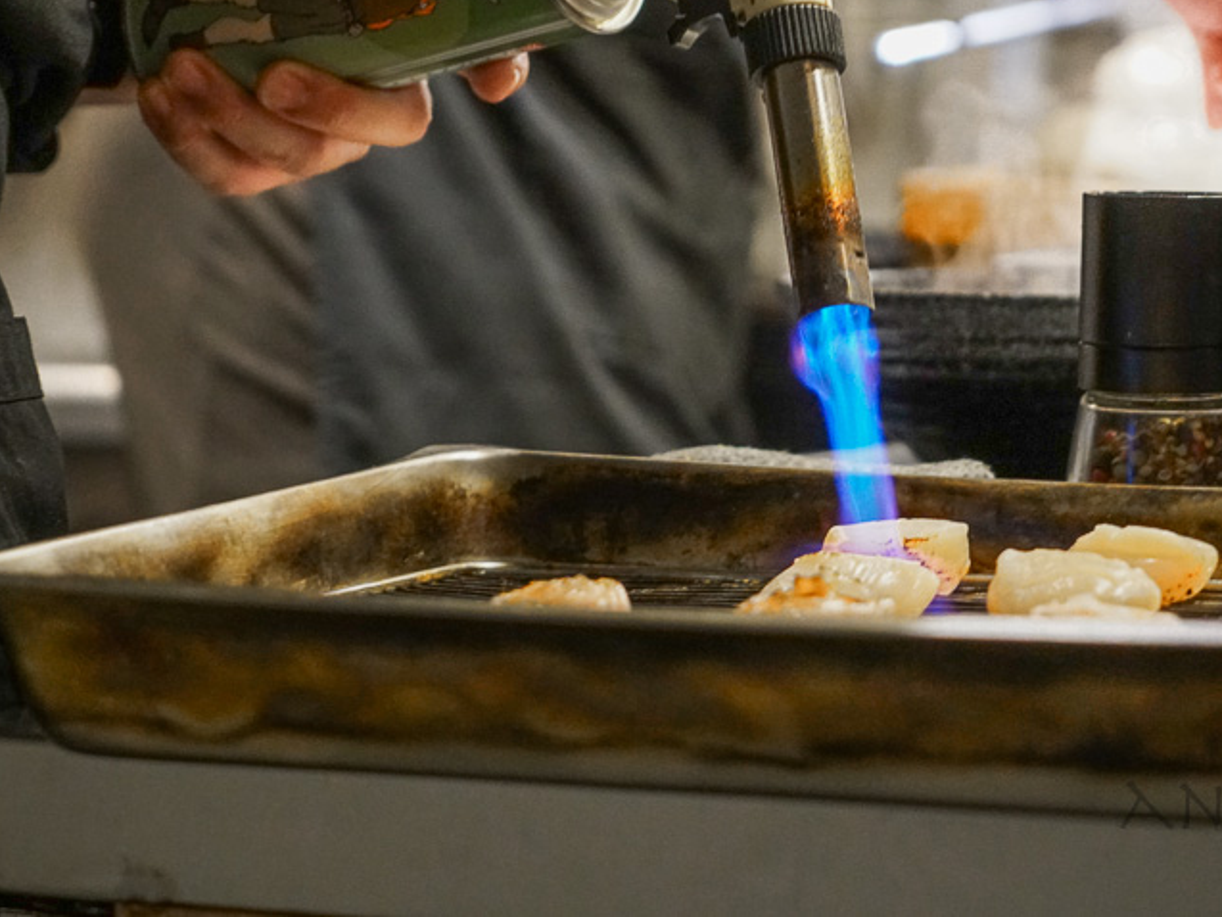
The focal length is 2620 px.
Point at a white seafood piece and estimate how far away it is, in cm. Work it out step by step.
Position in the image: (848, 586)
Opposite edges: (737, 605), (940, 582)
Apparent size = √((940 - 737)² + (605 - 582)²) = 204 px
Physical size ≈ 5.8 cm
Distance from the camera = focal length × physical size / apparent size = 2620 × 5.8 / 204 = 74.5 cm
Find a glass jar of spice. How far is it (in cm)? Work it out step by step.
Position in the image: (1163, 342)
Opposite edges: (1163, 192), (1163, 484)
Apparent size = 484 - 192 = 292 px
Physical size ≈ 9.9 cm
Distance from the camera = focal length × physical size / apparent size = 2620 × 9.9 / 292 = 88.8 cm
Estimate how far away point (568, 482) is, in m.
0.87
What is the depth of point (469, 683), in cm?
64.5
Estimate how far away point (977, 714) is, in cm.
62.4
